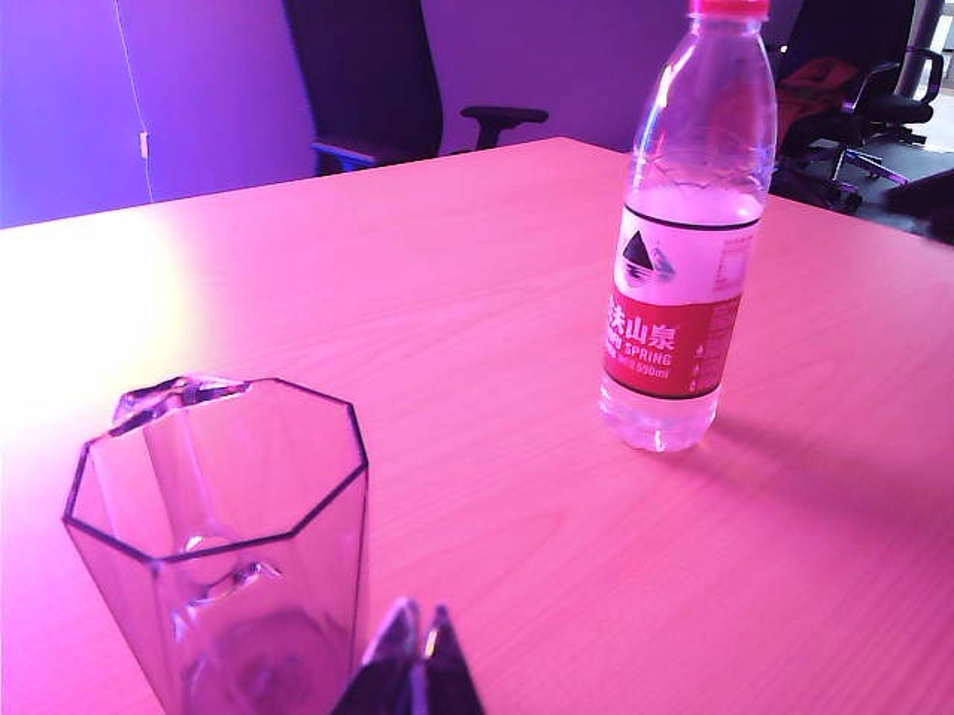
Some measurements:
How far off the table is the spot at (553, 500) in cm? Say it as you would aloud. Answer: Zero centimetres
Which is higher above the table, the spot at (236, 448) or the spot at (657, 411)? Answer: The spot at (236, 448)
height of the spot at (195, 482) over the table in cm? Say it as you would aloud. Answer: Seven centimetres
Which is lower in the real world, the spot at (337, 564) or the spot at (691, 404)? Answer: The spot at (691, 404)
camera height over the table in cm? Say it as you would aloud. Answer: Twenty-three centimetres
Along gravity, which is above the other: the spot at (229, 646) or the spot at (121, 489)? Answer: The spot at (121, 489)
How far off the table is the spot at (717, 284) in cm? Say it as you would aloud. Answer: Ten centimetres
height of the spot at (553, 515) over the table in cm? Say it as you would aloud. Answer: Zero centimetres
